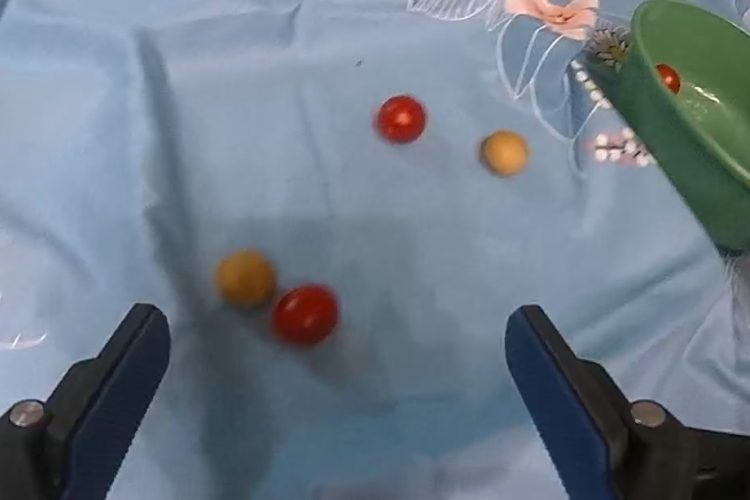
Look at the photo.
Along the viewing direction, how far away is the blue floral cloth at <168, 45>?
[A] 29 cm [B] 14 cm
Answer: A
Planning a pinch grasp on the small red tomato at <308, 309>: how wide is it?
[A] 13 cm [B] 3 cm [C] 29 cm [D] 6 cm
Answer: B
Between the small red tomato at <308, 309> and the green bowl at <742, 141>, which is further from where the shot was taken?
[A] the small red tomato [B] the green bowl
Answer: B
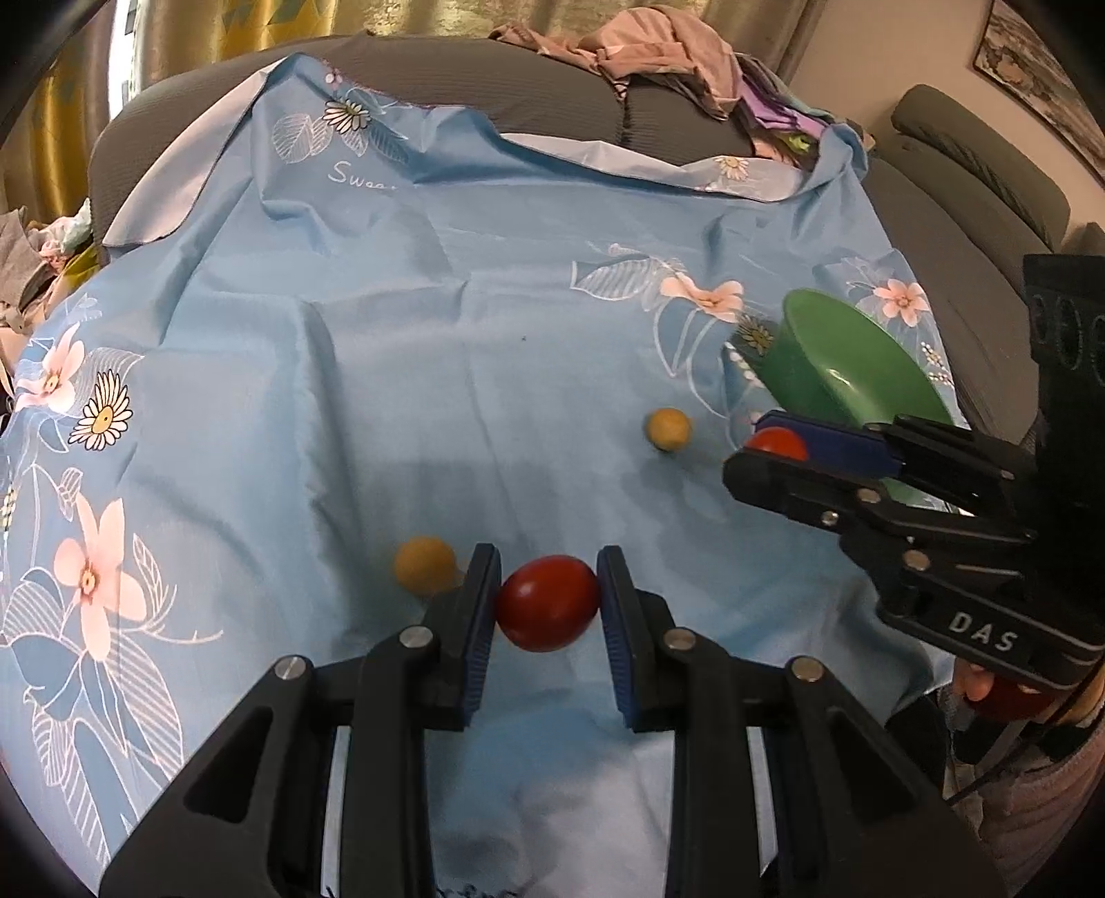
Along the viewing direction, how far away is the yellow fruit at <669, 428>?
[A] 11 cm [B] 24 cm
Answer: B
Planning a pinch grasp on the yellow fruit at <669, 428>: how wide is it in centimetres? Roughly is fine.
Answer: 3 cm
Between the dark red tomato at <546, 603> and the blue flowered cloth at <393, 322>, which is further from where the shot was taken?
[A] the blue flowered cloth [B] the dark red tomato
Answer: A
